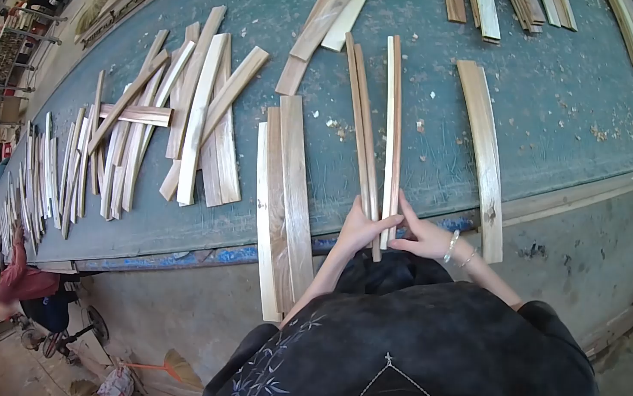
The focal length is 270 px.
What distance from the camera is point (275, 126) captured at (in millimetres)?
524

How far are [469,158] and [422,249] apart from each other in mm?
246

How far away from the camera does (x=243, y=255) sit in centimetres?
61.0

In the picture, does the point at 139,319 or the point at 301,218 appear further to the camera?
the point at 139,319

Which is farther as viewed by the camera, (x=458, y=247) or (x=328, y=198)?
(x=328, y=198)

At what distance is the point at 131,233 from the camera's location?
64.1 centimetres

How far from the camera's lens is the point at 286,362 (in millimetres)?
196

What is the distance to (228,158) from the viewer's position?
22.15 inches

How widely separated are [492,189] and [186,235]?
0.678m

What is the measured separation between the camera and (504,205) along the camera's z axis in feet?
1.511

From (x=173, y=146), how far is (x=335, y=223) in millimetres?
422

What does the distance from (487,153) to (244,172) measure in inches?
20.07

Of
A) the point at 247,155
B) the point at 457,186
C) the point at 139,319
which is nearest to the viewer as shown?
the point at 457,186

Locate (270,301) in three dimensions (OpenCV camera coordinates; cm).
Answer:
(-9.3, 20.5, 49.6)

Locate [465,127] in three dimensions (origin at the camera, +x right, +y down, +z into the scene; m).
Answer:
(0.311, -0.151, 0.480)

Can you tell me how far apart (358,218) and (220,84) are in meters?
0.440

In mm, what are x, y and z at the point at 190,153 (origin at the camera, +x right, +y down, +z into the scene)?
(-289, -100, 549)

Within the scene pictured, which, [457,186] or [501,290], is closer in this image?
[501,290]

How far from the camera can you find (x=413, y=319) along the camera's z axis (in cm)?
20.4

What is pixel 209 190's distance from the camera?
1.890ft

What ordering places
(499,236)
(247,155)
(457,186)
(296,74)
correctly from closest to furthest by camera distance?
(499,236)
(457,186)
(296,74)
(247,155)

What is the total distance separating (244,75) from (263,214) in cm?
30.9

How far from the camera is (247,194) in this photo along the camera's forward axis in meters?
0.573
